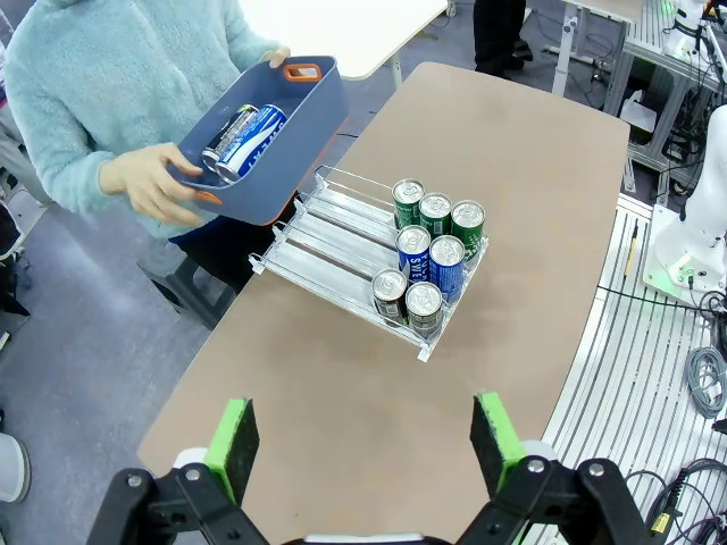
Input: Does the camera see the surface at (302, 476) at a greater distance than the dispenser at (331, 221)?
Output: No
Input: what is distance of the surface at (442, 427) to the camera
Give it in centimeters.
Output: 59.8 cm
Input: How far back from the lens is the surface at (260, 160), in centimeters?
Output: 53.0 cm
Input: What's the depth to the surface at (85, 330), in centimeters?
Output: 184.3 cm
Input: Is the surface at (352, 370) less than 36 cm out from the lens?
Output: No
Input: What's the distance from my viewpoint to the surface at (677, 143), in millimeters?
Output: 1585 mm
